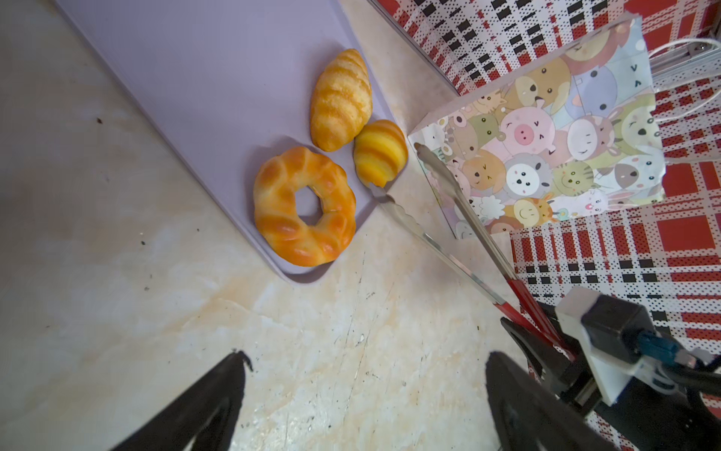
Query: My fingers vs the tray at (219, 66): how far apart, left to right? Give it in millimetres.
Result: left: 122 mm
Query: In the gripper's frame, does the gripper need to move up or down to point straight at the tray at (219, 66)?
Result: up
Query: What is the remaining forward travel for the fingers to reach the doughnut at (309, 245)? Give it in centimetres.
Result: approximately 12.5 cm
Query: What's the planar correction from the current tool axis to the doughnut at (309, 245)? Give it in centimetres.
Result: left: 4.6 cm, down: 2.5 cm
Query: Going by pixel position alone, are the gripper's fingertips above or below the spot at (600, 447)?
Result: above
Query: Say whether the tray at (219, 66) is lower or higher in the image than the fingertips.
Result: higher
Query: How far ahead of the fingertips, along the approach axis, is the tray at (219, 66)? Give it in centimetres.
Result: approximately 18.8 cm
